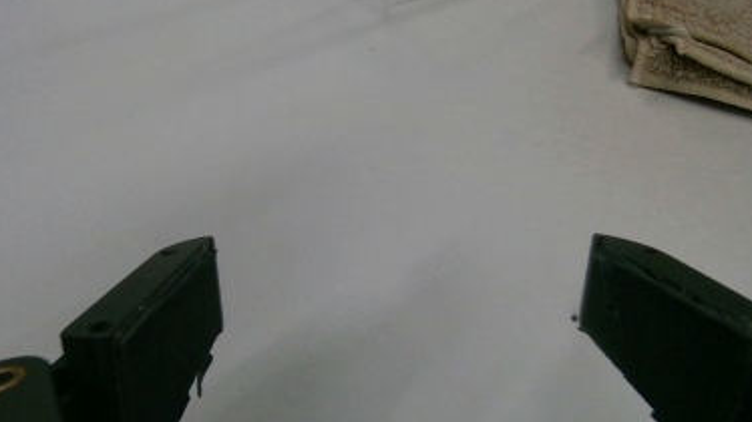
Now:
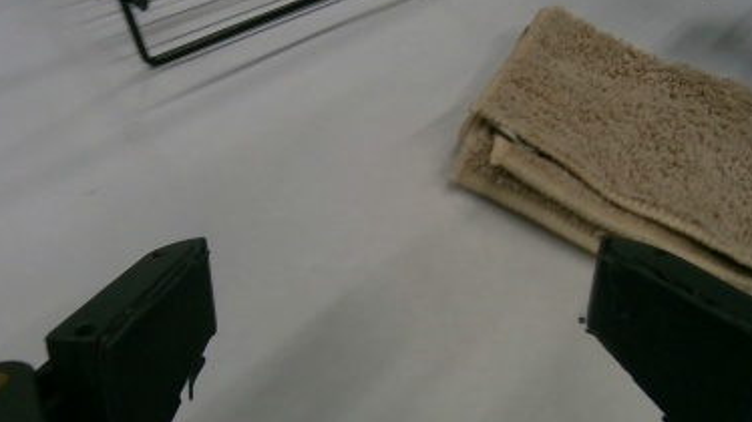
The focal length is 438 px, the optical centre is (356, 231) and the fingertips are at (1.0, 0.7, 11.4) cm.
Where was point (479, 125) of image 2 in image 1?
[645, 31]
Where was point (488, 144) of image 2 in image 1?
[663, 47]
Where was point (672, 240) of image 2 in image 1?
out of view
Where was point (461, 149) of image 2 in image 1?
[637, 56]
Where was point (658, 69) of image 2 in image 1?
out of view
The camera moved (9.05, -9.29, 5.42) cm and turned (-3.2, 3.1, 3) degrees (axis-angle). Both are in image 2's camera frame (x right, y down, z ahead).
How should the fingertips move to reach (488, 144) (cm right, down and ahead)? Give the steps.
Match in image 1: (663, 47)
Lens distortion: small
Corrected for the turn = (663, 47) rotated by (3.2, -3.1, -3) degrees = (626, 9)
Shift in x = 626 - 488 = 138 px
Pixels from centre = 626 - 356 = 270 px
Depth = (focal length × move right - pixels from centre × move ahead) / shift = (438 × 9.05 - 270 × 5.42) / 138 = (3963.9 - 1463.4) / 138 = 2500.5 / 138 = 18.1 cm
Right of the camera = (x - centre x) × depth / focal length = (488 - 356) × 18.1 / 438 = 5.5 cm
Down from the camera = (y - centre y) × depth / focal length = (144 - 231) × 18.1 / 438 = -3.6 cm
Offset = (right, down, depth) - fingertips = (5.5, -3.6, 18.1) - (1.0, 0.7, 11.4) = (4.5, -4.3, 6.7) cm
Would closing now pinch that exact spot? no
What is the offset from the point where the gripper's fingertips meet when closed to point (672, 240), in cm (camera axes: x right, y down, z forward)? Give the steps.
Match in image 1: out of view, so can't triangulate
Estimated depth ≈ 16.6 cm
Right of the camera = (x - centre x) × depth / focal length = (672 - 356) × 16.6 / 438 = 12.0 cm
Down from the camera = (y - centre y) × depth / focal length = (240 - 231) × 16.6 / 438 = 0.3 cm
Offset = (right, down, depth) - fingertips = (12.0, 0.3, 16.6) - (1.0, 0.7, 11.4) = (11.0, -0.4, 5.2) cm
Would closing now pinch that exact spot? no
